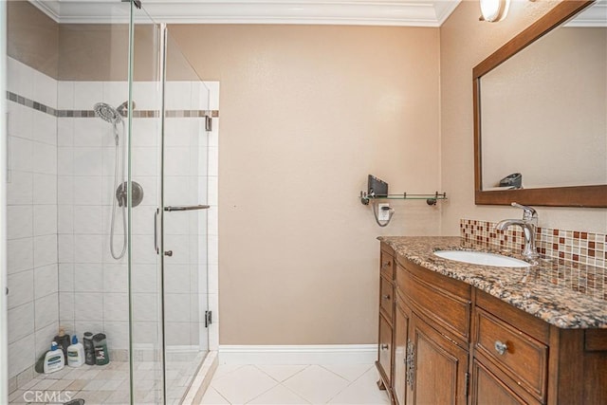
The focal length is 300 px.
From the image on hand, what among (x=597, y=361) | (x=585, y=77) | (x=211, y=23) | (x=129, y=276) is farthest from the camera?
(x=211, y=23)

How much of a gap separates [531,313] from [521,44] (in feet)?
4.27

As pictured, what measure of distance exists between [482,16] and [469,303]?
59.0 inches

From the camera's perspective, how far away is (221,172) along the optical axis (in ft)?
6.89

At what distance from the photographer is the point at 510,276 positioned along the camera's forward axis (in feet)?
2.88

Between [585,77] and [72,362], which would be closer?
[585,77]

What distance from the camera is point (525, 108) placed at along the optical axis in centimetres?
135

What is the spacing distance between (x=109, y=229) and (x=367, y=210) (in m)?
1.56

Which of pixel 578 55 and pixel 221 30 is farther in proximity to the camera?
pixel 221 30

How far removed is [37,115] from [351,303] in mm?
2088

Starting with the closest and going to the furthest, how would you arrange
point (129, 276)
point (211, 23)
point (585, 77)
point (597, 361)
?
point (597, 361)
point (585, 77)
point (129, 276)
point (211, 23)

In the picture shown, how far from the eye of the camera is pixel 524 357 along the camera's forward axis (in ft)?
2.37

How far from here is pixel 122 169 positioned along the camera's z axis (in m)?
1.39

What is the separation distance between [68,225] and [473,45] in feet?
7.96

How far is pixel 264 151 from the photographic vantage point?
2102 millimetres

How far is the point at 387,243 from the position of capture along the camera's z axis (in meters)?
1.66

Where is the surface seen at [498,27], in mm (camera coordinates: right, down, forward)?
(1017, -916, 1542)

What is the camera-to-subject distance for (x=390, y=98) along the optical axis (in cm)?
211

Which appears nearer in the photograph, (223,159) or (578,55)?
(578,55)

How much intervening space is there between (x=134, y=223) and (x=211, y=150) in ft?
2.82

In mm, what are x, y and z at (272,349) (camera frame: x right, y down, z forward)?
(-222, 1060, 2131)

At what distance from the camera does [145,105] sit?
1.41 m

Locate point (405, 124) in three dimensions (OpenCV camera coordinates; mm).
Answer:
(730, -557, 2115)
